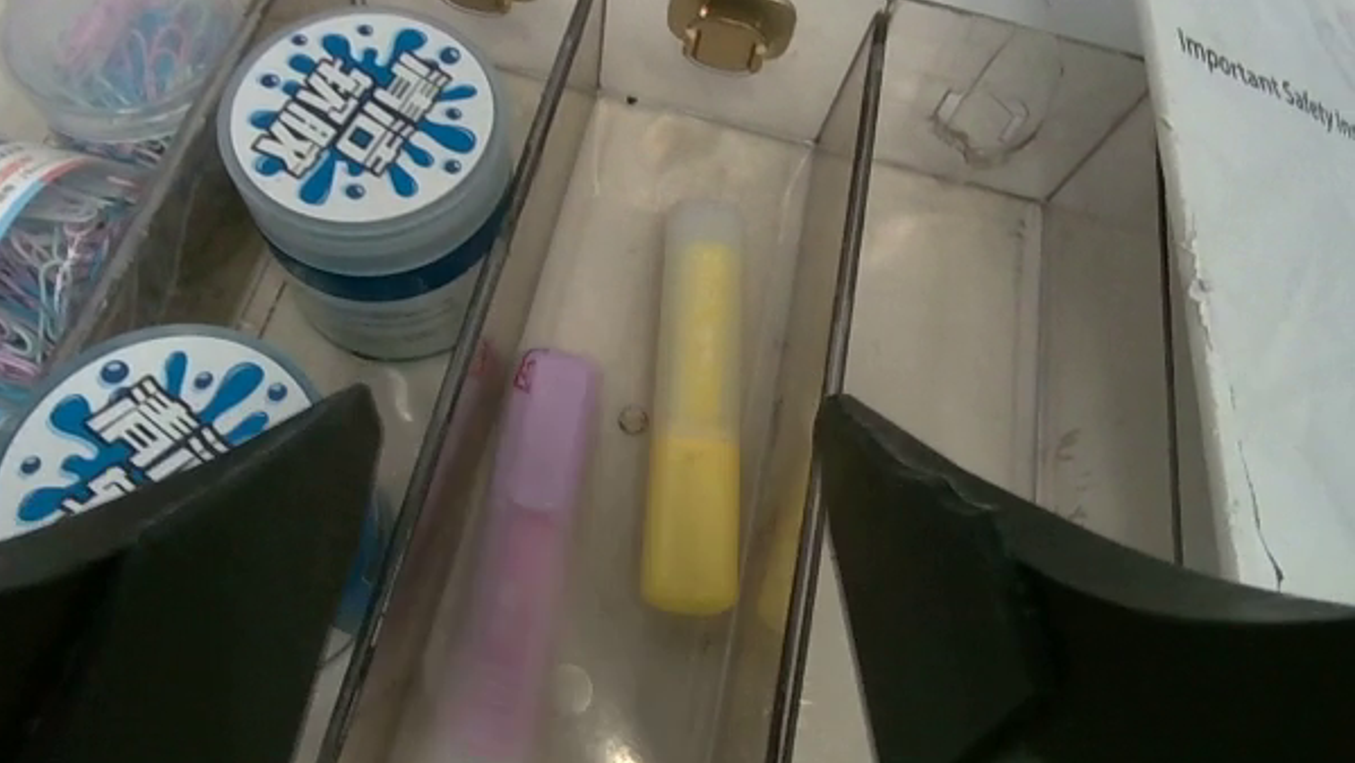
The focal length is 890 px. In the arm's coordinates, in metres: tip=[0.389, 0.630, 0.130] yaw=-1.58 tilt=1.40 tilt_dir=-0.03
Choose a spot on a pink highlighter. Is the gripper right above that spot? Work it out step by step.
Pink highlighter: at (514, 551)
Where the gripper would land: (571, 556)
Gap right in the image: about -0.015 m
Gap up in the image: about 0.001 m
Image right, in the arm's axes = (cos(yaw), sin(yaw)) = (cos(-1.58), sin(-1.58)) = (-0.009, -1.000)
Image up, in the arm's axes = (-sin(yaw), cos(yaw)) = (1.000, -0.009)
Move = gap right * image right + gap up * image up = -0.015 * (-0.009, -1.000) + 0.001 * (1.000, -0.009) = (0.001, 0.015) m
Goal = tip + move = (0.389, 0.630) + (0.001, 0.015) = (0.390, 0.645) m
Length of the move = sqrt(0.001^2 + 0.015^2) = 0.015 m
Lined up (within 0.02 m)? 0.015 < 0.02, so yes
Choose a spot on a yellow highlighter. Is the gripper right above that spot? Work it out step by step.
Yellow highlighter: at (693, 419)
Where the gripper would land: (571, 556)
Gap right in the image: about 0.030 m
Gap up in the image: about 0.033 m
Image right, in the arm's axes = (cos(yaw), sin(yaw)) = (cos(-1.58), sin(-1.58)) = (-0.009, -1.000)
Image up, in the arm's axes = (-sin(yaw), cos(yaw)) = (1.000, -0.009)
Move = gap right * image right + gap up * image up = 0.030 * (-0.009, -1.000) + 0.033 * (1.000, -0.009) = (0.033, -0.030) m
Goal = tip + move = (0.389, 0.630) + (0.033, -0.030) = (0.422, 0.600) m
Length of the move = sqrt(0.033^2 + (-0.030)^2) = 0.045 m
Lined up (within 0.02 m)? 0.045 >= 0.02, so no
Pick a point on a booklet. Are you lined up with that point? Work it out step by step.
Booklet: at (1254, 166)
Where the gripper would land: (571, 556)
Gap right in the image: about 0.177 m
Gap up in the image: about 0.094 m
Image right, in the arm's axes = (cos(yaw), sin(yaw)) = (cos(-1.58), sin(-1.58)) = (-0.009, -1.000)
Image up, in the arm's axes = (-sin(yaw), cos(yaw)) = (1.000, -0.009)
Move = gap right * image right + gap up * image up = 0.177 * (-0.009, -1.000) + 0.094 * (1.000, -0.009) = (0.092, -0.178) m
Goal = tip + move = (0.389, 0.630) + (0.092, -0.178) = (0.481, 0.452) m
Length of the move = sqrt(0.092^2 + (-0.178)^2) = 0.200 m
Lined up (within 0.02 m)? 0.200 >= 0.02, so no
